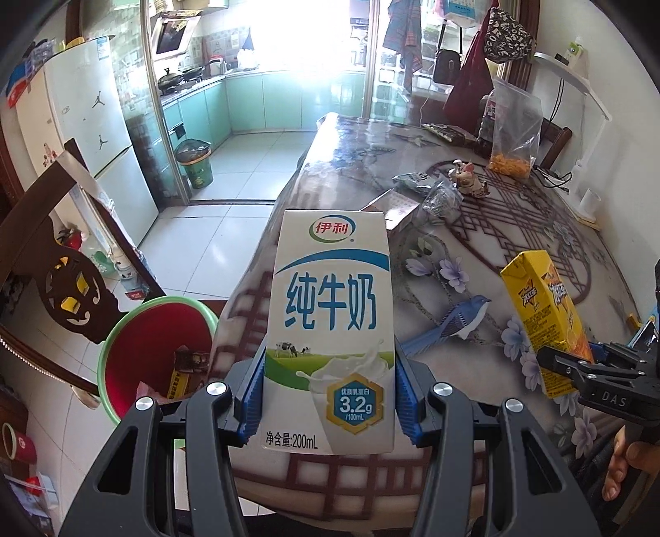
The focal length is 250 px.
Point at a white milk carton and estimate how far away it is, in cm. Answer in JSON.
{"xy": [328, 379], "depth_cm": 9.1}
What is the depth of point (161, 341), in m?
0.399
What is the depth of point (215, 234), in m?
1.400
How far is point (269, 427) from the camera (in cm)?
8.4
